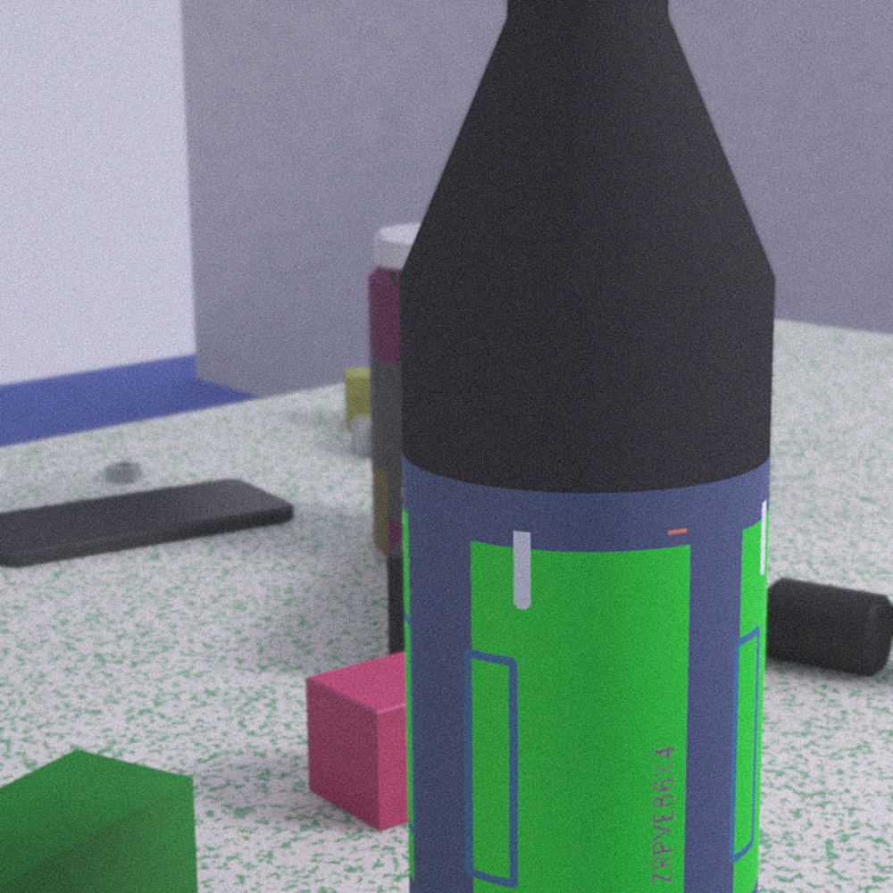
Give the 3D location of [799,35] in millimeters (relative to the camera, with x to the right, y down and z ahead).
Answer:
(710, -827, 3696)

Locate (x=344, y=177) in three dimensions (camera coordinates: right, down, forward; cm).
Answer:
(-28.3, -74.4, 508.2)

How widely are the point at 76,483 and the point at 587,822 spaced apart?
2.141ft

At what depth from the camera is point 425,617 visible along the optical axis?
371mm

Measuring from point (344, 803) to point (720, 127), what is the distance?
3492mm

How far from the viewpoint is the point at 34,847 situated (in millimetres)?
439

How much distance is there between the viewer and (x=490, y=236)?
34.5cm

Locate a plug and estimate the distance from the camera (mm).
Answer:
[829,626], 670 mm

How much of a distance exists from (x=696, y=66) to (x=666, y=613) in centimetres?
371.9

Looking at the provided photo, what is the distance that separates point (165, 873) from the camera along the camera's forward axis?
0.472 m

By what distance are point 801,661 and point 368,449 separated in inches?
15.23

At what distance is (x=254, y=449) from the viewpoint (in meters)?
1.043

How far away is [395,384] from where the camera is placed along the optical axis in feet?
2.598

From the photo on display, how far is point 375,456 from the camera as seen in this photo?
815 millimetres

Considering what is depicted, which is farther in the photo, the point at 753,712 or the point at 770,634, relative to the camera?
the point at 770,634

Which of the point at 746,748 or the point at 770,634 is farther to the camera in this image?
the point at 770,634

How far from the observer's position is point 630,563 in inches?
13.71

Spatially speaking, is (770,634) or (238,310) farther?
(238,310)
